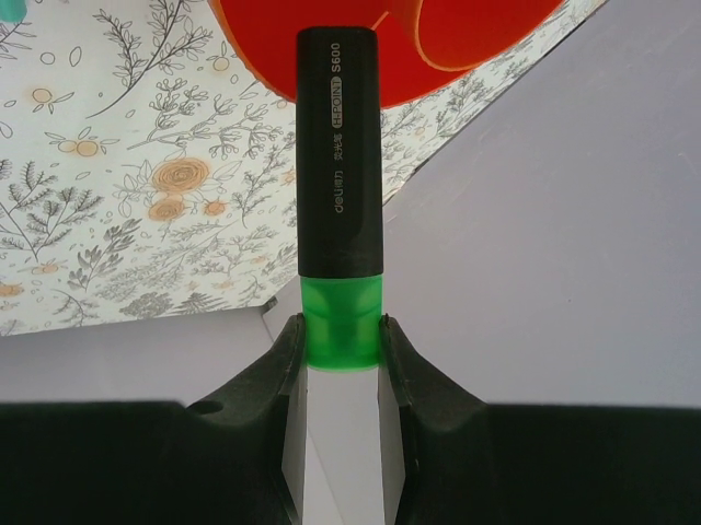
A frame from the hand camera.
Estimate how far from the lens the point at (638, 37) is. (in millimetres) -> Its depth is about 354 millimetres.
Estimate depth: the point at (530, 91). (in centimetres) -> About 41 centimetres.
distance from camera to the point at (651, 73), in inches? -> Around 14 inches.
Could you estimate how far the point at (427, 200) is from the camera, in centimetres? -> Somewhere near 50 centimetres.
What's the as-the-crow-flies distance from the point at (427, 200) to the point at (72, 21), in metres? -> The distance is about 0.37 metres.
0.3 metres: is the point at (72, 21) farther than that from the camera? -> no
